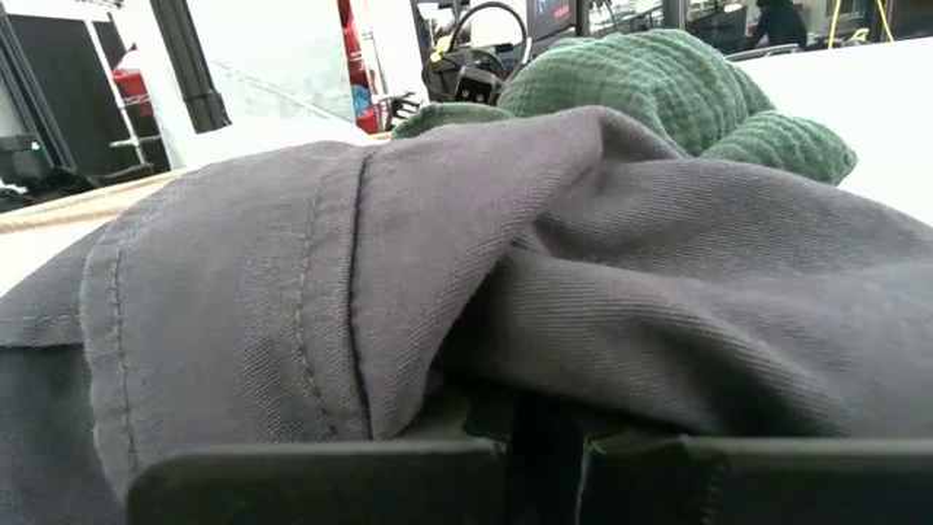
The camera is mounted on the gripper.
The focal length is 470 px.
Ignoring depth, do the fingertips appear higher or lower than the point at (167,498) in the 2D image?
higher
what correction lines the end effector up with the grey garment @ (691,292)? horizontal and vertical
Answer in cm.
right: 2.2 cm, up: 2.7 cm
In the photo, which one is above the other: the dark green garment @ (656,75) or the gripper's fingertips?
the dark green garment @ (656,75)
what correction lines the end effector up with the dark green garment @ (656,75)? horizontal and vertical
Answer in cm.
right: 6.9 cm, up: 6.1 cm
